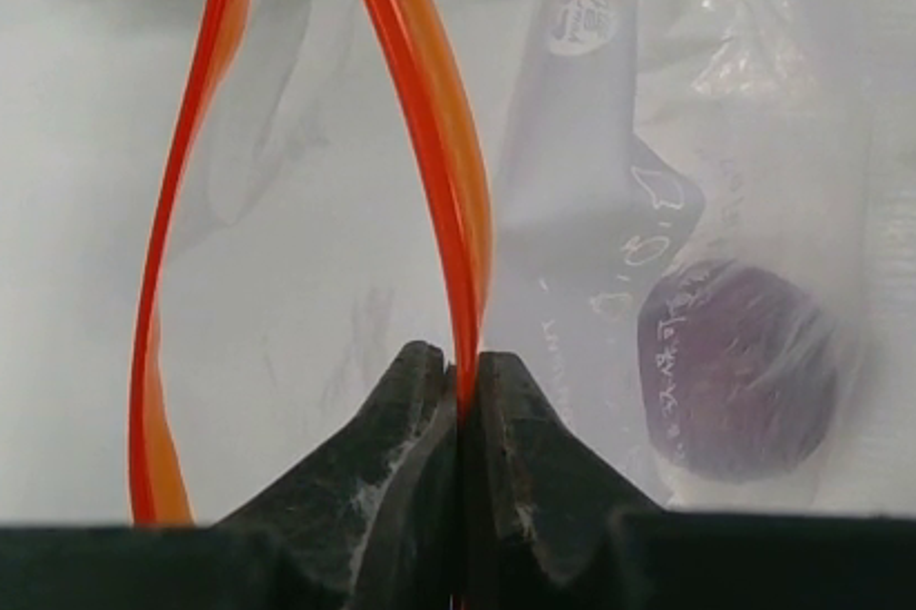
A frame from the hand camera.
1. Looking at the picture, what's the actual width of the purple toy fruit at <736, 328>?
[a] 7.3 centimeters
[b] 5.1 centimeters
a
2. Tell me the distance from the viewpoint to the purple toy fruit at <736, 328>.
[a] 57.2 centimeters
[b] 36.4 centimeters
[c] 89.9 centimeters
b
